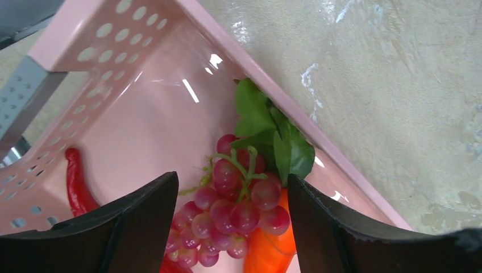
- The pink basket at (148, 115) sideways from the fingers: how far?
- 0.069 metres to the left
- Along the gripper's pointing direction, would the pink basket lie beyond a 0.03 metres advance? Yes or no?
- yes
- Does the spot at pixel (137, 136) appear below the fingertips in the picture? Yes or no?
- no
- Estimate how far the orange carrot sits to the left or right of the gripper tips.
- 0.026 metres to the right
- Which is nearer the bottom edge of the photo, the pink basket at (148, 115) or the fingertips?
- the fingertips
